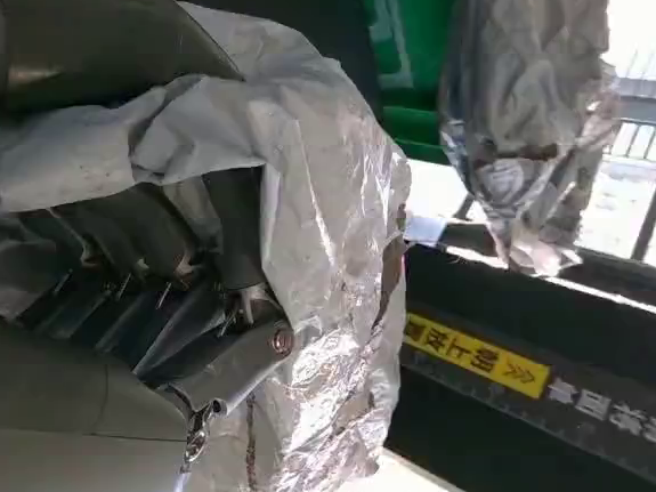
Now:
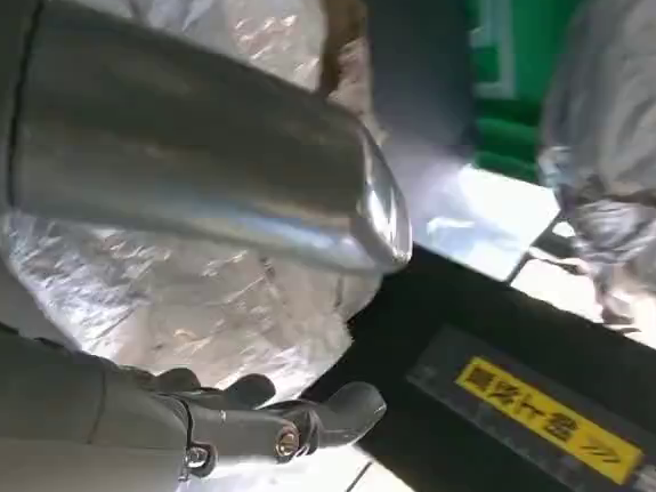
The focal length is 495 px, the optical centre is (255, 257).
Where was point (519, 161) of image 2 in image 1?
[427, 144]
